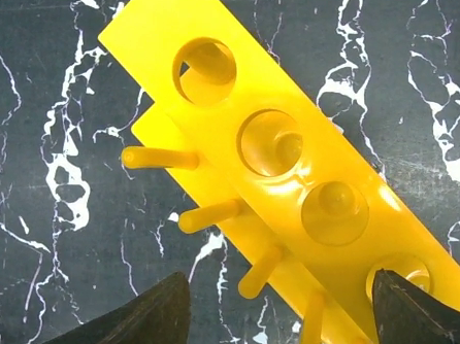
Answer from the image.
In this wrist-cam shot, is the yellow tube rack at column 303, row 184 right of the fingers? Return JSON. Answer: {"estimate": true}
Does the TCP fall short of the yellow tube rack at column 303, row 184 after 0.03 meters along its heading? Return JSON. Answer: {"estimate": false}
